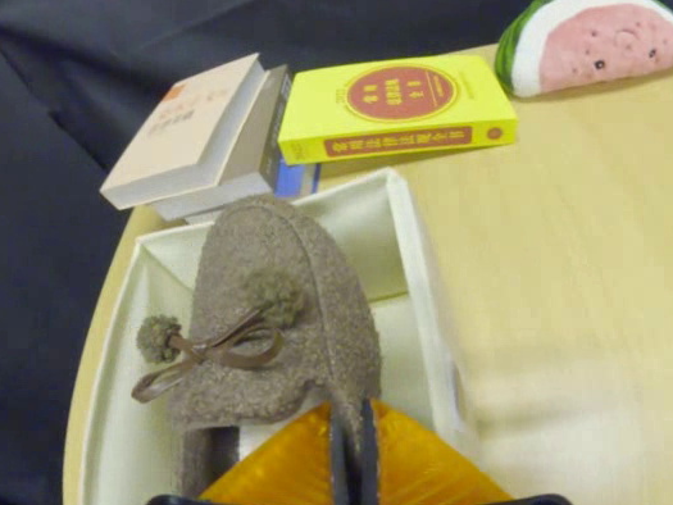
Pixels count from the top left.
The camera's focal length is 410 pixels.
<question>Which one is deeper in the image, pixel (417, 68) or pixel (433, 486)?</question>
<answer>pixel (417, 68)</answer>
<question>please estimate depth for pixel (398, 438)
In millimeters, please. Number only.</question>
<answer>116</answer>
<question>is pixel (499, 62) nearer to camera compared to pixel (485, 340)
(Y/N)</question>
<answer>N.</answer>
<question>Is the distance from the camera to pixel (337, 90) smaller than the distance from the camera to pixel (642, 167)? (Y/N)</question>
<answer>N.</answer>
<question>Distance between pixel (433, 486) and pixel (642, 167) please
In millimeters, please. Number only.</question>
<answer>415</answer>
